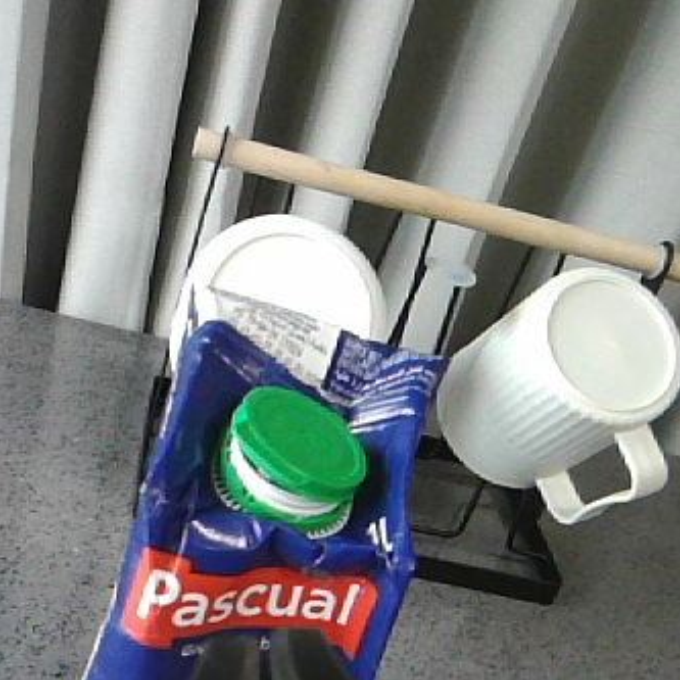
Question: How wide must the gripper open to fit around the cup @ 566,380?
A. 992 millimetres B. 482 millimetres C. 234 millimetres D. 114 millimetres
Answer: D

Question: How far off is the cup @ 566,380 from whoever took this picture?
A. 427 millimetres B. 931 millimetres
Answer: A

